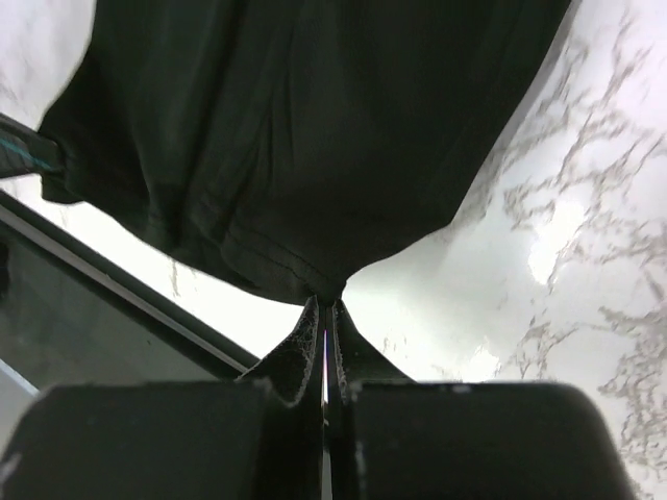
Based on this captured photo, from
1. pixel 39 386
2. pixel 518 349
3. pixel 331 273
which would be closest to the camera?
pixel 518 349

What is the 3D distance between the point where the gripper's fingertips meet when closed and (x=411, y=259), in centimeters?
5.9

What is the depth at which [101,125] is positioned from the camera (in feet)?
0.768

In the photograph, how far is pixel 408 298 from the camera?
19.4 cm

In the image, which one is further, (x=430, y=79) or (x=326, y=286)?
(x=326, y=286)

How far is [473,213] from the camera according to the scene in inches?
6.87

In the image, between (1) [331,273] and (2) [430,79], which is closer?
(2) [430,79]

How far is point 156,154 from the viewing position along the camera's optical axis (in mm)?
223

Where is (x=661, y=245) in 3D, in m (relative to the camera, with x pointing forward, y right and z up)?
(0.150, 0.123, 0.002)

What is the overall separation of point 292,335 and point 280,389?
36 mm

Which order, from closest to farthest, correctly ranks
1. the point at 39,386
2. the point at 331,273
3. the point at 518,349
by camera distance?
the point at 518,349, the point at 331,273, the point at 39,386

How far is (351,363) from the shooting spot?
8.7 centimetres

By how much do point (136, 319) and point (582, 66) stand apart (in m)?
0.280

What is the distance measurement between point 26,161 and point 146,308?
0.365ft

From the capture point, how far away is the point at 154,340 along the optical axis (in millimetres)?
267

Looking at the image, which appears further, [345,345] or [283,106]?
[283,106]

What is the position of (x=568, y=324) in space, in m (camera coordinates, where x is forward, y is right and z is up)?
(0.168, 0.099, -0.031)

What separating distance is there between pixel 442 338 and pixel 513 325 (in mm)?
32

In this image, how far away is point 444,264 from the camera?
0.184m

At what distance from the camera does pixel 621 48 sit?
0.143 m

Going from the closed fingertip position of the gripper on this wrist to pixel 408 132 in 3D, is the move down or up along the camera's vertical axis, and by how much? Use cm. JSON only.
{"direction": "up", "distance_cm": 7.1}

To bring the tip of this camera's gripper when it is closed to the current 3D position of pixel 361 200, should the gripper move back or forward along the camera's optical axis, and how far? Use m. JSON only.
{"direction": "forward", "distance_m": 0.041}

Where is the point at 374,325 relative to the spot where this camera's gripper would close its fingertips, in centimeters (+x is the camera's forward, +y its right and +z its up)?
(5.5, 2.3, -1.7)

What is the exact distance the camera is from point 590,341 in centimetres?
16.6

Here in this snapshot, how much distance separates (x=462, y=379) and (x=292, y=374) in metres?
0.135

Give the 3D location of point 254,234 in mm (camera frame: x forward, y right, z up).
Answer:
(215, -40, 8)

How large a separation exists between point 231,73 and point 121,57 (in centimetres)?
7.2
